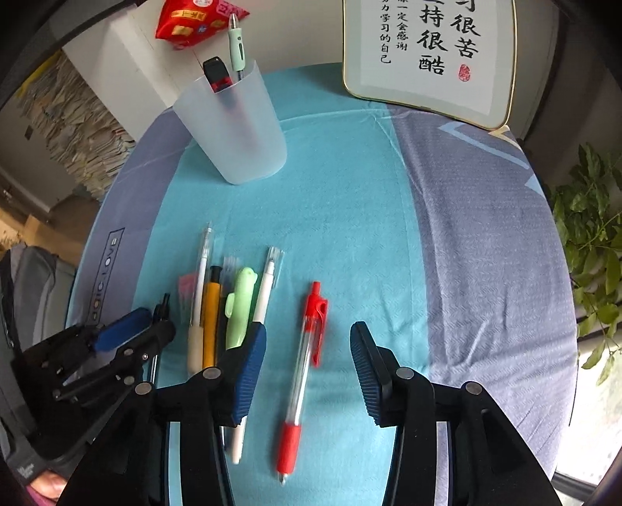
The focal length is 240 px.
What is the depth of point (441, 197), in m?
0.161
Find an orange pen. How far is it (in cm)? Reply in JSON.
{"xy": [212, 318], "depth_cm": 15.2}
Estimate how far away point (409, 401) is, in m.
0.061
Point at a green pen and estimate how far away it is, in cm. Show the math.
Location: (239, 307)
Edges: (225, 306), (250, 311)
Size in the image = sqrt((250 - 225)^2 + (311 - 306)^2) = 25 px
True size ≈ 1.7 cm
Depth = focal length * true size / size in the image = 240 * 1.7 / 25 = 16.3 cm
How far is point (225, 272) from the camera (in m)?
0.172
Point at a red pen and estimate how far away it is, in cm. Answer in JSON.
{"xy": [303, 365], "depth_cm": 13.6}
